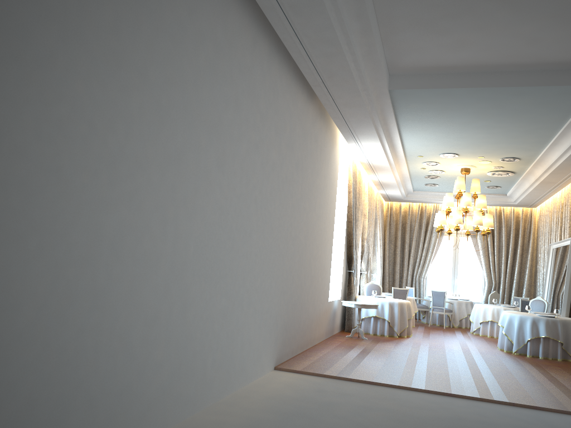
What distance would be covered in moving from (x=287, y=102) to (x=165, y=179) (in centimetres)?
337

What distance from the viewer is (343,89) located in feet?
23.8

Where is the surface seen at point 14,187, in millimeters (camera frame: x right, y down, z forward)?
(-1396, -137, 2550)

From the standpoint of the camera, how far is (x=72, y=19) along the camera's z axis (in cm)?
288

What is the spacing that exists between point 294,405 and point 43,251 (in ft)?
11.2

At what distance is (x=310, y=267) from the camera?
342 inches

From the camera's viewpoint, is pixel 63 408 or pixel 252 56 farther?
pixel 252 56

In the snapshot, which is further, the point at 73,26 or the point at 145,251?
the point at 145,251

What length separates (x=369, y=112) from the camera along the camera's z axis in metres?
8.27

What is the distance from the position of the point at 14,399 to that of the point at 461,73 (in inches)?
280

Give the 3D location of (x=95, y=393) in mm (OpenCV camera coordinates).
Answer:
(-1250, 1181, 3247)

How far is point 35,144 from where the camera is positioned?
267 cm

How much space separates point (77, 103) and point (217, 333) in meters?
2.86

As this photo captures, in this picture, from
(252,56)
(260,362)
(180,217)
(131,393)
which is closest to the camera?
(131,393)

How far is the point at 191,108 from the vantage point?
4.29 m

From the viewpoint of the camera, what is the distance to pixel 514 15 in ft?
19.0

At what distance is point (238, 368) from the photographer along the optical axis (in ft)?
18.5

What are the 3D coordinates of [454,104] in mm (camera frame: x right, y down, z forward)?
(2797, -1817, 8200)

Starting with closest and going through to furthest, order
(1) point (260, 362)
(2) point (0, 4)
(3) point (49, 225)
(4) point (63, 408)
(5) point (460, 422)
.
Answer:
(2) point (0, 4)
(3) point (49, 225)
(4) point (63, 408)
(5) point (460, 422)
(1) point (260, 362)

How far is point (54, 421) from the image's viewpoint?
9.53ft

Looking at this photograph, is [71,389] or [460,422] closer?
[71,389]

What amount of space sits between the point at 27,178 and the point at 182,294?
197 cm

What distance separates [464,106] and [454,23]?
7.89 ft
